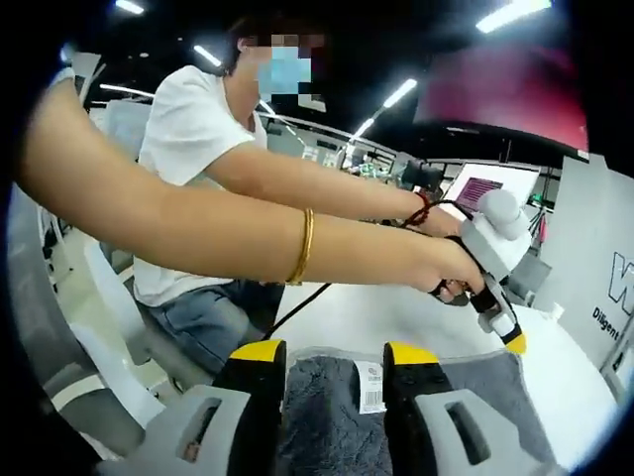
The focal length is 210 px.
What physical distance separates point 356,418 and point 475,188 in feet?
2.071

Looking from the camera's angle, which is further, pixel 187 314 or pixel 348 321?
pixel 187 314

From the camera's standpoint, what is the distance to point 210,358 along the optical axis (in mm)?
304

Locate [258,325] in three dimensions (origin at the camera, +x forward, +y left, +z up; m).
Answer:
(0.399, 0.147, -0.164)

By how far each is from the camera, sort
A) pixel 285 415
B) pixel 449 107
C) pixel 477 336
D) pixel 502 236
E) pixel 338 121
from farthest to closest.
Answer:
pixel 338 121
pixel 449 107
pixel 477 336
pixel 502 236
pixel 285 415

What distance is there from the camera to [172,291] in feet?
1.059

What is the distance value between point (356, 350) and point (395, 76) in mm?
3578

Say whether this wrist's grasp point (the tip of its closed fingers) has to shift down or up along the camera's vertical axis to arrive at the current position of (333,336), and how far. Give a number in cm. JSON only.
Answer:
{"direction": "down", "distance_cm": 4.2}

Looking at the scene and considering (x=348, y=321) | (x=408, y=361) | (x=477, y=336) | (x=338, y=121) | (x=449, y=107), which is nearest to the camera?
(x=408, y=361)

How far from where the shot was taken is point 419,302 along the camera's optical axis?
34.3 cm

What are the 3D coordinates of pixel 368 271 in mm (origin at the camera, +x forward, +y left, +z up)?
(167, -32, -19)

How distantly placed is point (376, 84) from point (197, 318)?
3933 millimetres

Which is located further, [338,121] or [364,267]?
[338,121]

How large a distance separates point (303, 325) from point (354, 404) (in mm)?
104

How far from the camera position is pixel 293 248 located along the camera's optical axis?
0.155 m

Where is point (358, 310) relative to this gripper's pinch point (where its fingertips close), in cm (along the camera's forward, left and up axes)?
(14.6, -2.9, -3.1)

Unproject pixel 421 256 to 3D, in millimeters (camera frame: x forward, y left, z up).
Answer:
(171, -82, -8)

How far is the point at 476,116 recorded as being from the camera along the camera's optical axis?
1.238ft

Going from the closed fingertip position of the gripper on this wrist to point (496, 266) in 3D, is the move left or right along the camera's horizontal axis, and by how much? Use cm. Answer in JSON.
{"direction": "right", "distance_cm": 15.2}

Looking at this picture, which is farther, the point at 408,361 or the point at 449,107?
the point at 449,107

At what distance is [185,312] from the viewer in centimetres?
31.8

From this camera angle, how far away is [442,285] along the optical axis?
207mm

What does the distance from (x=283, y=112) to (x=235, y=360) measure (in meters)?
5.983

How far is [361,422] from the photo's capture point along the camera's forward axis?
12.0 centimetres

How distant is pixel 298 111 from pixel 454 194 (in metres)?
5.512

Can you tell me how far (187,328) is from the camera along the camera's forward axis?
0.310 meters

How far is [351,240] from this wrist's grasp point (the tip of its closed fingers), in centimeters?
6.9
